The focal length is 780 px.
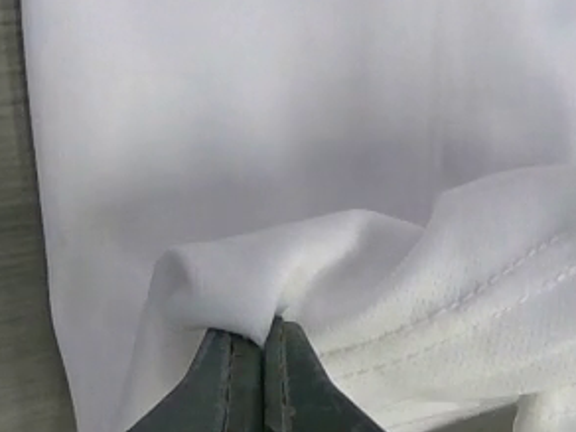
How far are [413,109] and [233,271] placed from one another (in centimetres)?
10.5

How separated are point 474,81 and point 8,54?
0.440ft

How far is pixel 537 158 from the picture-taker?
249mm

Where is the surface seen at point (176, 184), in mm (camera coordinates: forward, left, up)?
(192, 28, 8)

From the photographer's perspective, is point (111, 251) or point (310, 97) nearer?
point (111, 251)

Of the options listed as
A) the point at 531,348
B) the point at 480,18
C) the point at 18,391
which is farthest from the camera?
the point at 480,18

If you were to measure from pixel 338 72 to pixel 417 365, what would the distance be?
3.49 inches

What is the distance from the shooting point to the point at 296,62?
0.670 ft

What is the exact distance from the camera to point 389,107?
0.221m

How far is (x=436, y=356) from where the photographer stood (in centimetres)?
15.7

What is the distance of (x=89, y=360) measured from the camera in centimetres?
18.6

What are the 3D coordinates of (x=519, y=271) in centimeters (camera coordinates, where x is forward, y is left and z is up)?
(16.0, -4.8, -1.1)

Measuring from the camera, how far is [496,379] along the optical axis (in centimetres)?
16.0

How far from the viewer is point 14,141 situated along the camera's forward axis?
17.4 cm

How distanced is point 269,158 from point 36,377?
0.080 metres

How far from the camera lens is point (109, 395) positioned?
188mm

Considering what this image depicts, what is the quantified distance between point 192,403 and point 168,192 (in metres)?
0.101

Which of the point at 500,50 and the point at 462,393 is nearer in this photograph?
the point at 462,393

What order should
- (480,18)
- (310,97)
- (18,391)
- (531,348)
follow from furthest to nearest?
(480,18) → (310,97) → (18,391) → (531,348)

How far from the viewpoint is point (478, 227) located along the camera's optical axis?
0.541ft

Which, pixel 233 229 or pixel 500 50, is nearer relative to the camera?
pixel 233 229

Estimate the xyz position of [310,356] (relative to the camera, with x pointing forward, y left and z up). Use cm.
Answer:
(11.6, -0.3, -2.1)

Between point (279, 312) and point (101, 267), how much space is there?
6.0 centimetres
